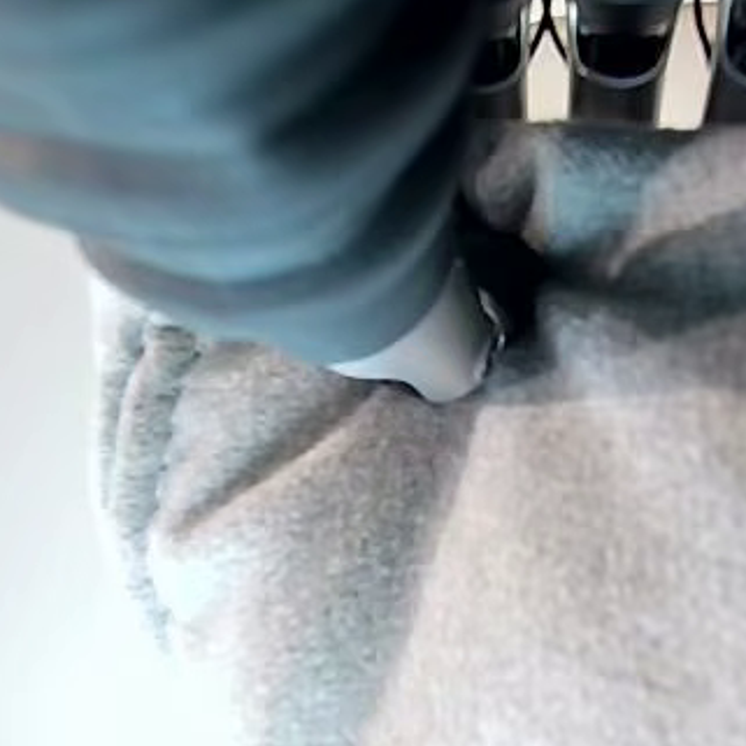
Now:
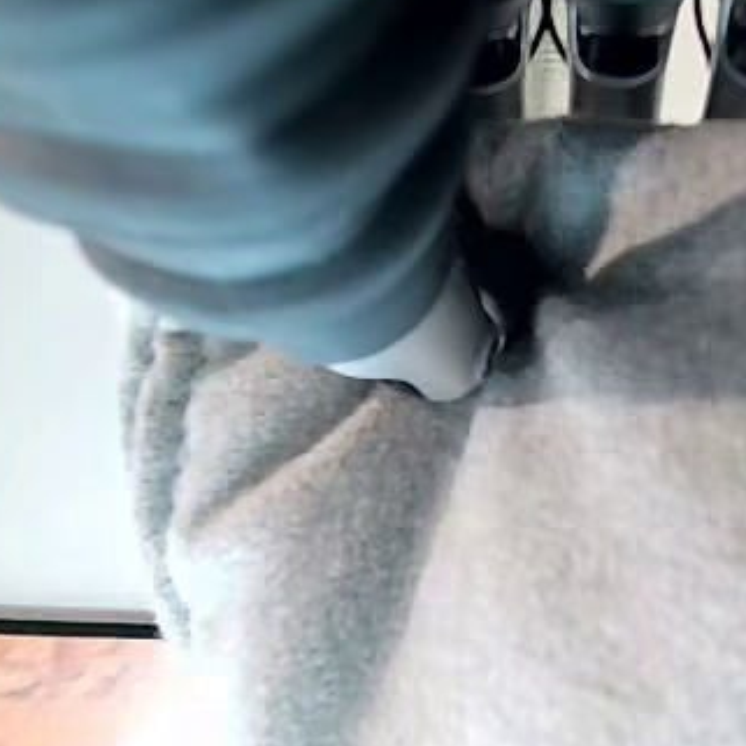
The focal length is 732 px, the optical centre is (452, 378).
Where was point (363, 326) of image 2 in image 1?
on the gripper
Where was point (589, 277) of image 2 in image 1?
moved
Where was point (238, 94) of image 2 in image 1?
on the gripper
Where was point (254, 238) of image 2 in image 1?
on the gripper
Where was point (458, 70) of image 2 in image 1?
on the gripper
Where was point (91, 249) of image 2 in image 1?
on the gripper
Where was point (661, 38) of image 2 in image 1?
on the gripper
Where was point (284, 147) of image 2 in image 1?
on the gripper
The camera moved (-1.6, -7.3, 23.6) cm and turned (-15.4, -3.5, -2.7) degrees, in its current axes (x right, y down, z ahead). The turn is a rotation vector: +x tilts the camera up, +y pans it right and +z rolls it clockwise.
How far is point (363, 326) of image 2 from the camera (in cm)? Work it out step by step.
In image 1: it moves with the camera, so can't triangulate
Depth by eye: about 8.2 cm
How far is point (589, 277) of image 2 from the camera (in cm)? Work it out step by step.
In image 1: it moved, so can't triangulate
Depth by eye: about 10.0 cm
